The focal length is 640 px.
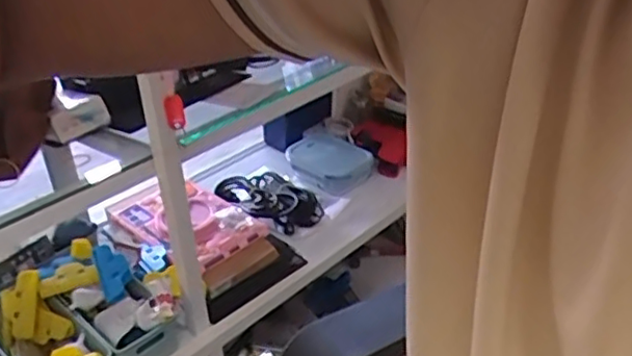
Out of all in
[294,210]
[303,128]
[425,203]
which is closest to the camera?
[425,203]

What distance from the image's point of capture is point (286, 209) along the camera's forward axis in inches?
47.80

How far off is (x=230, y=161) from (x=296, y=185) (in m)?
0.216

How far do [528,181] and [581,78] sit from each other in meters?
0.037

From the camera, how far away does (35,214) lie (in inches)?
29.55

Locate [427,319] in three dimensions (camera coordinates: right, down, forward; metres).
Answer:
(0.046, 0.058, 0.267)

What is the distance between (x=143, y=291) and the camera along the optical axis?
1.007m

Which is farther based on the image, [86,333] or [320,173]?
[320,173]

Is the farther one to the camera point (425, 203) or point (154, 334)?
point (154, 334)

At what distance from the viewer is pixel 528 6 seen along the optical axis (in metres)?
0.201

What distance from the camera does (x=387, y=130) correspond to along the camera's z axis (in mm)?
1407

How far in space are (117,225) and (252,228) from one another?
0.261m

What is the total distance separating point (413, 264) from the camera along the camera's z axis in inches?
10.37

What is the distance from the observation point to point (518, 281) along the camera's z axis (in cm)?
22.3

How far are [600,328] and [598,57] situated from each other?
3.26 inches

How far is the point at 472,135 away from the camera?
0.226 m

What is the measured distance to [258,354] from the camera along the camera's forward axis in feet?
4.036

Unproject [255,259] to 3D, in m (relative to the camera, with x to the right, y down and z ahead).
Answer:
(-0.105, 0.141, 1.109)

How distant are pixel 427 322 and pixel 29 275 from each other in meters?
0.849

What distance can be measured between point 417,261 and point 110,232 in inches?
40.35

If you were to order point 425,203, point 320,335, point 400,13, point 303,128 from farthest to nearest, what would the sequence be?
point 303,128 > point 320,335 > point 425,203 > point 400,13

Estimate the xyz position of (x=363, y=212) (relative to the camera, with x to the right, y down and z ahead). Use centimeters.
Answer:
(9.1, 6.7, 123.4)

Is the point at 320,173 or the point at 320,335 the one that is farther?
the point at 320,173
